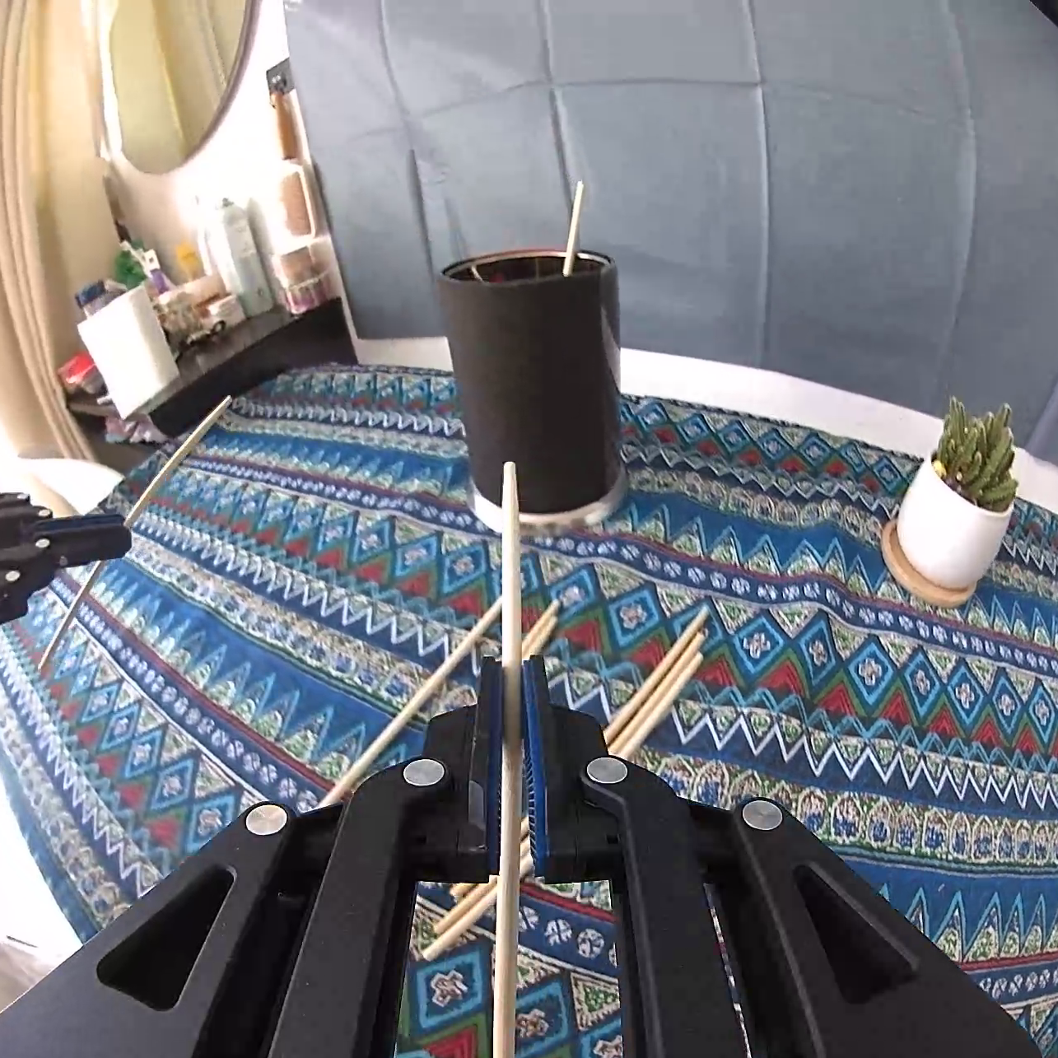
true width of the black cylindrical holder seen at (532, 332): 95 millimeters
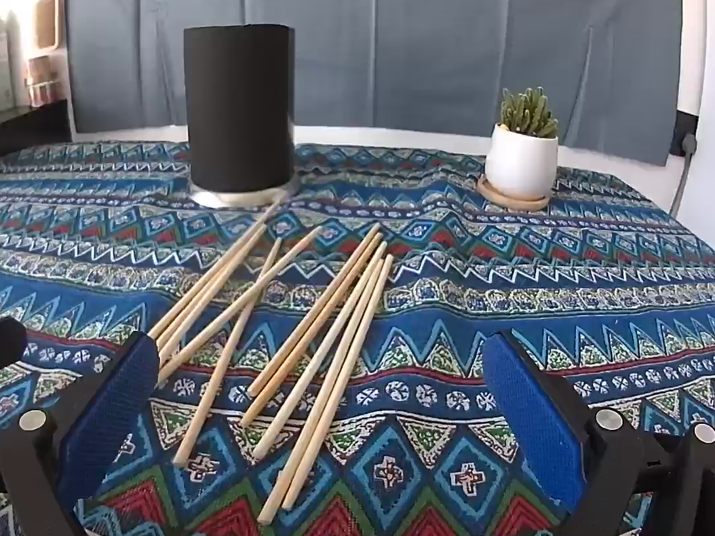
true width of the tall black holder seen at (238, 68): 98 millimeters
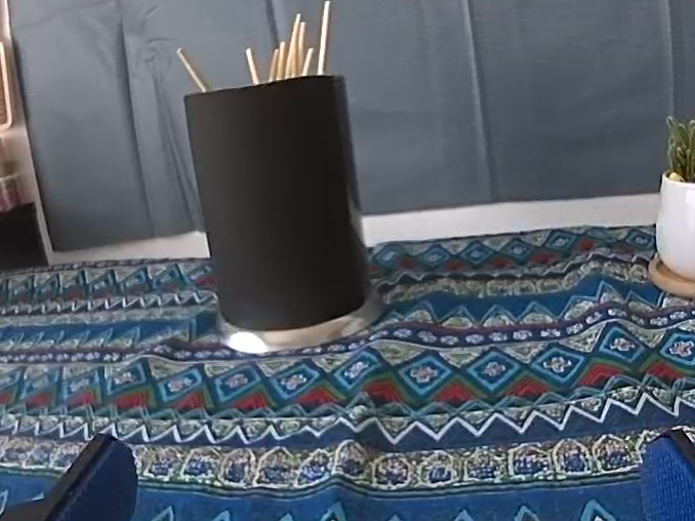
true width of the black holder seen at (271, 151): 99 millimeters
